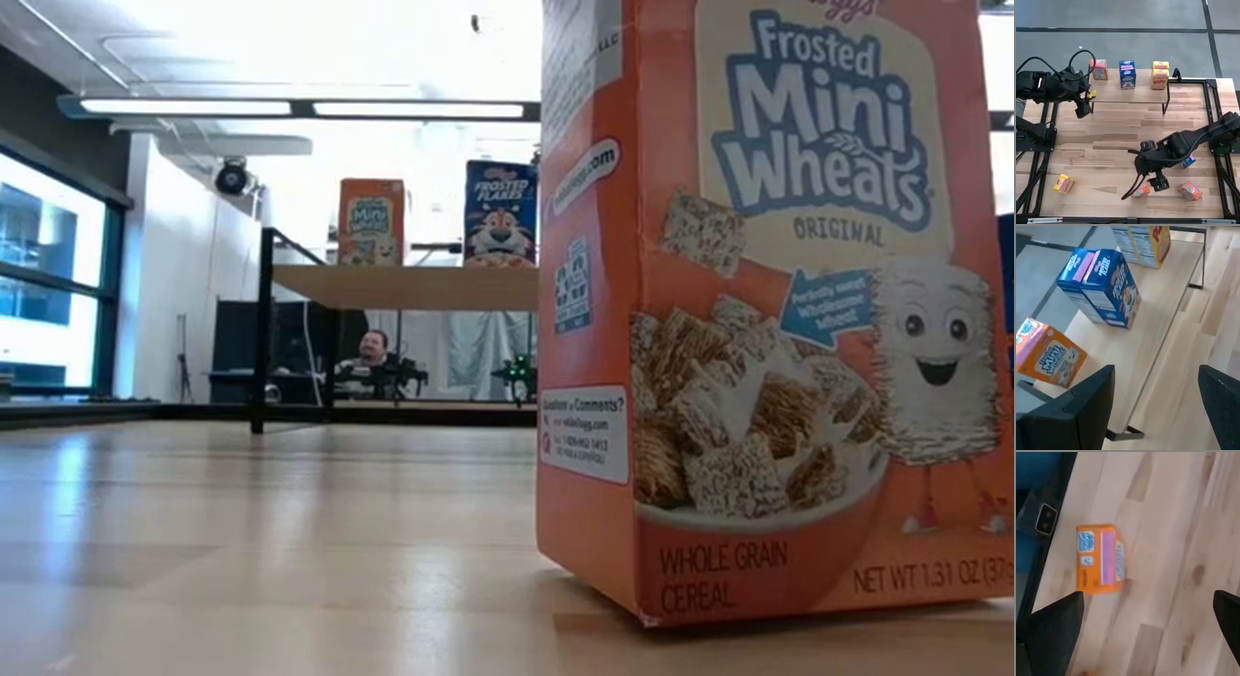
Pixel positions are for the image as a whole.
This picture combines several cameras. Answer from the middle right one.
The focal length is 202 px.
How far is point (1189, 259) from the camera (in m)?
0.410
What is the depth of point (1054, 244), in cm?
223.5
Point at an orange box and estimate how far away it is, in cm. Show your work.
Pixel: (1043, 353)
Edge pixels: (1032, 377), (1056, 330)
Size in the image = √((1056 − 1032)² + (377 − 330)²) = 53 px
True size ≈ 7.1 cm
Distance from the camera = focal length × true size ÷ size in the image = 202 × 7.1 ÷ 53 = 27.1 cm
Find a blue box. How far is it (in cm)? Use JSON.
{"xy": [1102, 285], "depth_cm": 27.0}
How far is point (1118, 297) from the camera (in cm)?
30.8
